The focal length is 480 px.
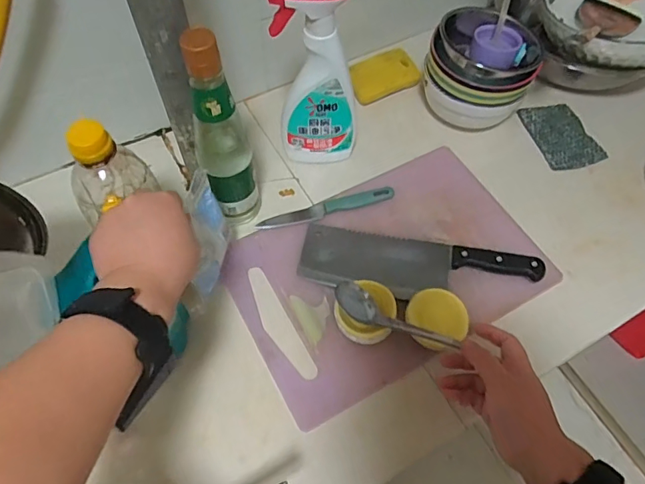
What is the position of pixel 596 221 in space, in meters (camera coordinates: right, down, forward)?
(0.370, -0.028, 0.651)

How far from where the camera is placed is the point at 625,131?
2.454ft

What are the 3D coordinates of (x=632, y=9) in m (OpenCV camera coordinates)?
(0.497, -0.373, 0.770)

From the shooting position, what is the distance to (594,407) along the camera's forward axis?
128.1cm

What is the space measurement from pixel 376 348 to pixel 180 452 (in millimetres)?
239

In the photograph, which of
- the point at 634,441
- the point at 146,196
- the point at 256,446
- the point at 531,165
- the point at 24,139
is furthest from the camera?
the point at 634,441

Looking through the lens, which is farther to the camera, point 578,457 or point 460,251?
point 460,251

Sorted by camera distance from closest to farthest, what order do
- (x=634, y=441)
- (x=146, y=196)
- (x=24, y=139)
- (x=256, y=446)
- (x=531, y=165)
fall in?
(x=146, y=196)
(x=256, y=446)
(x=24, y=139)
(x=531, y=165)
(x=634, y=441)

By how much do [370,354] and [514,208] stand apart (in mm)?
290

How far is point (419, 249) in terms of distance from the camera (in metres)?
0.60

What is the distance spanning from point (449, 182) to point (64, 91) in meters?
0.51

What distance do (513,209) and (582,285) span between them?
5.13 inches

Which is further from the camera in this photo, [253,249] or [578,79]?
[578,79]

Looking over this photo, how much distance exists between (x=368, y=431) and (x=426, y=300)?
0.16 m

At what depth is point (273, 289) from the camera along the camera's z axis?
0.58m

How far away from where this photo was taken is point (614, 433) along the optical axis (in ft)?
4.11

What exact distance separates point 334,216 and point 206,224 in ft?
0.61

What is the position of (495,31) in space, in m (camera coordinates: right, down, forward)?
(0.239, -0.290, 0.664)

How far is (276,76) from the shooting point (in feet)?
2.40

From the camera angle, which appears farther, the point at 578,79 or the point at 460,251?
the point at 578,79

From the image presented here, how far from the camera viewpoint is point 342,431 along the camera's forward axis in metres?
0.51

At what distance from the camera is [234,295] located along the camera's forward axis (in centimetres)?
58.4

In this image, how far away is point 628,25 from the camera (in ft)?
2.52
